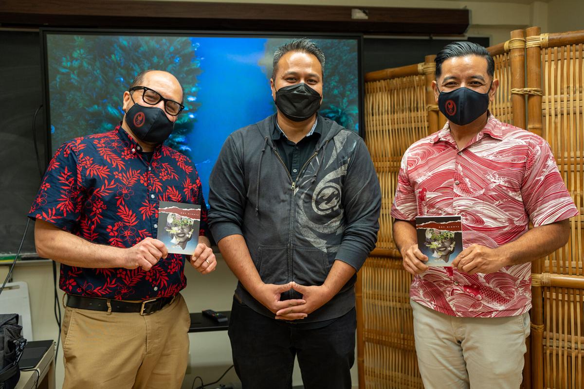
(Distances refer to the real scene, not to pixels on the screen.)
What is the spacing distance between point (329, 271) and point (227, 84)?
5.31 feet

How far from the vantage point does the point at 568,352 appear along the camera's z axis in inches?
86.7

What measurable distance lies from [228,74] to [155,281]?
5.14 feet

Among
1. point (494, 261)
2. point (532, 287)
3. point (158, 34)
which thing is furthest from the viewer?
point (158, 34)

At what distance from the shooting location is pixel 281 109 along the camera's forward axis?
66.9 inches

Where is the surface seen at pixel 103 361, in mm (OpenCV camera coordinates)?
(-666, 590, 1585)

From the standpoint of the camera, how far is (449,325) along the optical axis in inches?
65.8

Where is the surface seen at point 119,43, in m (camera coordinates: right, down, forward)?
(-1.02, -0.90, 2.65)

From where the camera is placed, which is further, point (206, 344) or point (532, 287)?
point (206, 344)

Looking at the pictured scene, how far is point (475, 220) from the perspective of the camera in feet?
5.37

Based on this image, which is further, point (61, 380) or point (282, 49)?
point (61, 380)

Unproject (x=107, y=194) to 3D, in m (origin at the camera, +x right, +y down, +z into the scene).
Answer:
(-0.66, 0.00, 1.61)

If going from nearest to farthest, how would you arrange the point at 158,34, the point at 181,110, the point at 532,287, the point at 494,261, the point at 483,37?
the point at 494,261 < the point at 181,110 < the point at 532,287 < the point at 158,34 < the point at 483,37

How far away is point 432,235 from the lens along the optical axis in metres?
1.57

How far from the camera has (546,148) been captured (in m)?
1.62

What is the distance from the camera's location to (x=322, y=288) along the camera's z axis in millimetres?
1581

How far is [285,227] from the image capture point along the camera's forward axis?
1627 millimetres

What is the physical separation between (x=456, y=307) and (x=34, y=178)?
2.57 m

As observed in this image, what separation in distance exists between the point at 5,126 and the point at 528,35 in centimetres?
303

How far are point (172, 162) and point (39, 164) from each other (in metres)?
1.47

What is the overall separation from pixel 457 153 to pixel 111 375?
1.51 meters

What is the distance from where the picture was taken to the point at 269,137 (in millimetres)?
1724

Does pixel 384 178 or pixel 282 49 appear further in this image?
pixel 384 178
